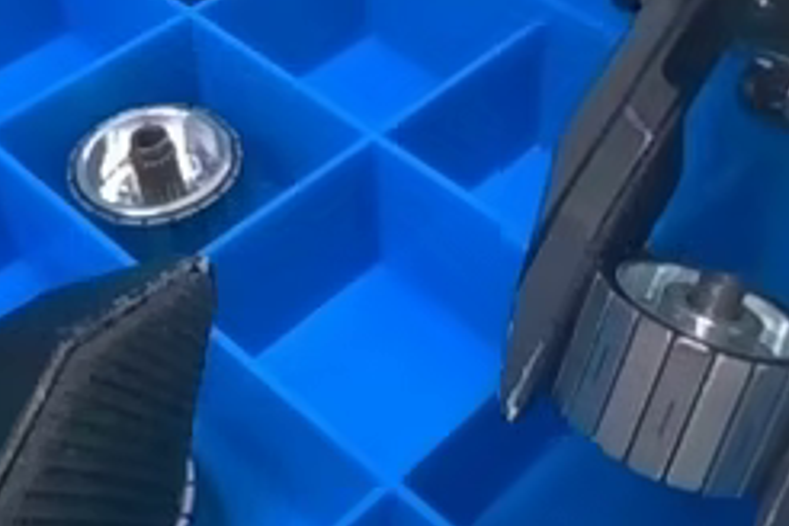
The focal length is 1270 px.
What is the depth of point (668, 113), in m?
0.199
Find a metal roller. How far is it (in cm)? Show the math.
Position in the image: (687, 370)
Opposite edges: (581, 315), (787, 432)
Apparent size = √((787 - 581)² + (432 - 315)²) = 237 px
Actual size ≈ 3.3 cm
Depth = focal length · actual size / apparent size = 1270 · 3.3 / 237 = 17.7 cm
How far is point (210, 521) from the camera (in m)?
0.215
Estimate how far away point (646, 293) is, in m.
0.186
